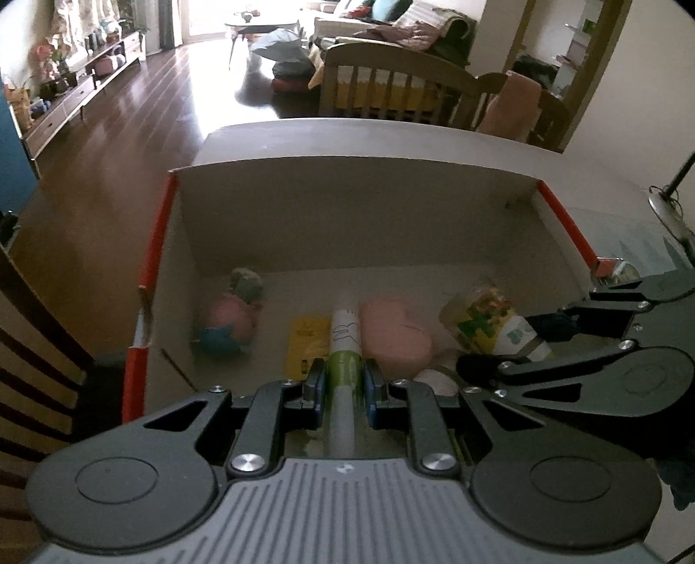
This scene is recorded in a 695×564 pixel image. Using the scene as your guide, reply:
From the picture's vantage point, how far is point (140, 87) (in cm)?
221.8

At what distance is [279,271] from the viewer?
264mm

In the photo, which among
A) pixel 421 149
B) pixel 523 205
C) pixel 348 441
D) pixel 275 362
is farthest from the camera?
pixel 421 149

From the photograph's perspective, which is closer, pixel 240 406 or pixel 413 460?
pixel 413 460

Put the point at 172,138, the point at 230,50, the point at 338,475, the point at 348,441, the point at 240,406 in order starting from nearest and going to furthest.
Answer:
the point at 338,475, the point at 240,406, the point at 348,441, the point at 172,138, the point at 230,50

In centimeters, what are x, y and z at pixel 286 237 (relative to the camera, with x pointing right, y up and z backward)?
(-4.3, 3.9, -23.7)

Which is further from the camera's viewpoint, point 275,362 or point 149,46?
point 149,46

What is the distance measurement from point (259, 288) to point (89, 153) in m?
2.334

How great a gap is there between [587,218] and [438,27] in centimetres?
177.8

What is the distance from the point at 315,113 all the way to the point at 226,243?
7.022ft

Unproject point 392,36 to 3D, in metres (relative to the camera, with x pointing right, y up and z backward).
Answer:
(0.279, 1.513, -1.495)

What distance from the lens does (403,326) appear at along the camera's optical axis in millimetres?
228

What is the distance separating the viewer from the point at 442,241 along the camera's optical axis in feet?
0.891

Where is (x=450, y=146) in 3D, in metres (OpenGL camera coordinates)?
(0.160, 0.219, -0.444)

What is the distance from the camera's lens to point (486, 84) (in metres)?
0.805

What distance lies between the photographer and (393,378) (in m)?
0.215

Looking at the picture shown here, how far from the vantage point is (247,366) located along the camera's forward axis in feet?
0.708

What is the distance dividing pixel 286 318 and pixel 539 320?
179mm

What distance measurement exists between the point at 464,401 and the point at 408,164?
0.164 meters

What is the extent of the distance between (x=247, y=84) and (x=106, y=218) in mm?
1732

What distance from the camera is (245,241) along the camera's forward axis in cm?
22.9

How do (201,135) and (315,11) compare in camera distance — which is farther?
(315,11)

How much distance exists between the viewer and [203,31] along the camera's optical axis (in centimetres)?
310.7
